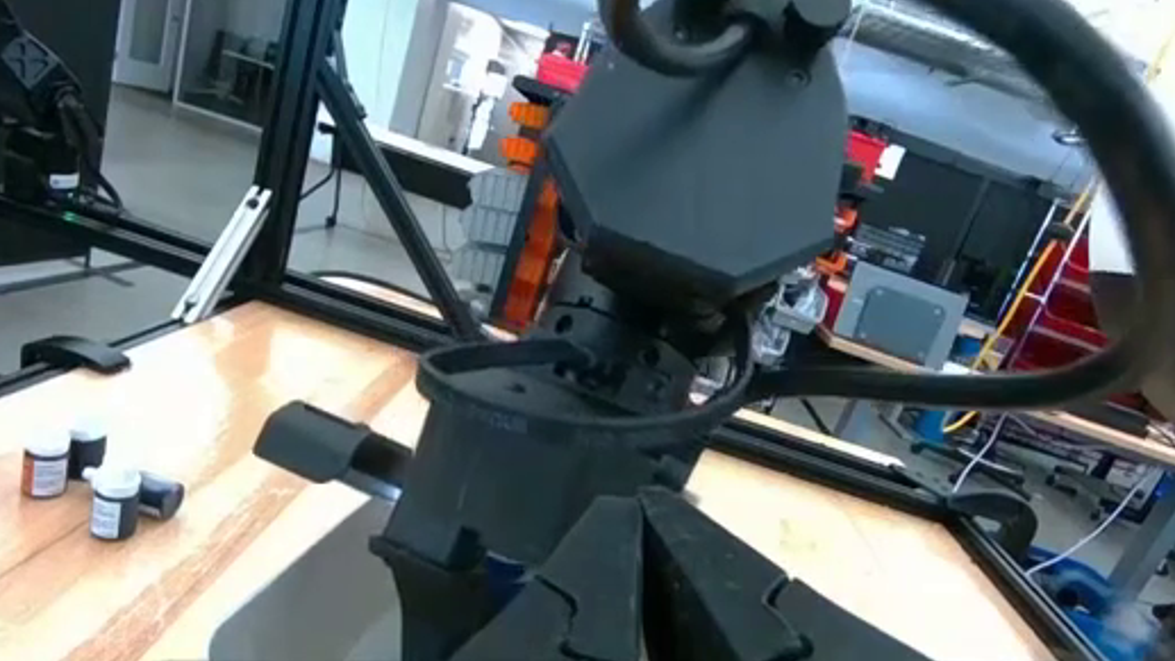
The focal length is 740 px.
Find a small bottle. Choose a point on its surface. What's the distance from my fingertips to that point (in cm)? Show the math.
Where the fingertips would meet: pixel (636, 513), depth ≈ 10.9 cm
Small bottle: pixel (48, 448), depth ≈ 35.0 cm
Forward = object depth − fingertip depth = 35.0 − 10.9 = 24.1 cm
Right of the fingertips ≈ -25.9 cm
Down from the fingertips ≈ 1.1 cm
Distance = √(forward² + right² + down²) = √(24.1² + (-25.9)² + 1.1²) = 35.4 cm
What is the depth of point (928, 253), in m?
3.772
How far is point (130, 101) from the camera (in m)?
4.873
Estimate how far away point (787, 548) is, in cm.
56.9
